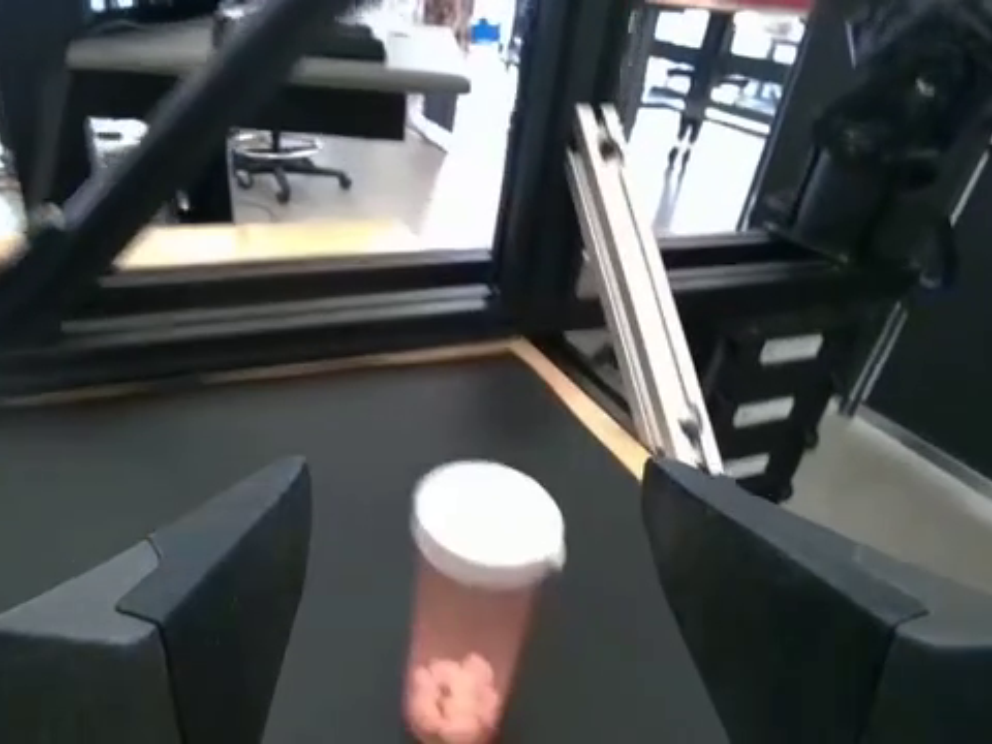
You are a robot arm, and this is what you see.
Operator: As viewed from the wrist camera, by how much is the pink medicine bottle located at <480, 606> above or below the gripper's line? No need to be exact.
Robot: 2 centimetres down in the tool frame.
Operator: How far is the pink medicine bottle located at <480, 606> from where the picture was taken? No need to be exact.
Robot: It's about 12 centimetres away.
